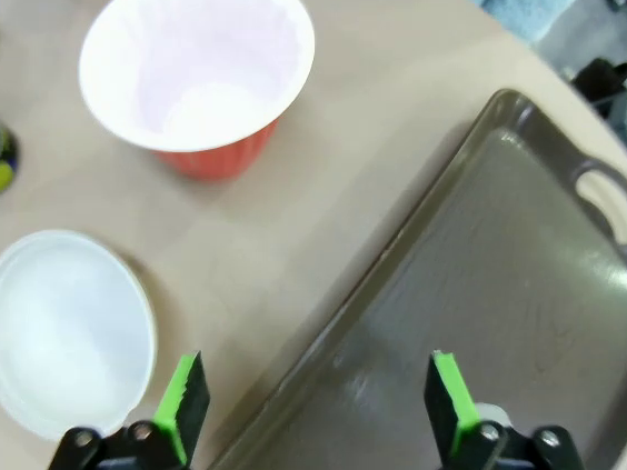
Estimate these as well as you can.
Which is at a greater distance from the camera, point (133, 68) or point (499, 242)?
Answer:
point (499, 242)
In the actual world, point (133, 68) is how far from point (0, 252), in centimeters? Just the number.
Answer:
16.4
Looking at this photo, what's the depth of point (41, 271), in centimeters? Just the number.
Answer:
20.7
How distant is point (284, 203) from point (334, 295), in centimeters? Just the number.
Answer:
6.5
How far back from the lens is point (232, 428), in centimeters? Just the number.
Answer:
22.8
distance camera point (334, 295)
Measure in centimeters. Just the number.
Answer:
24.7
depth from camera for point (284, 203)
Measure in centimeters. Just the number.
Answer:
25.1
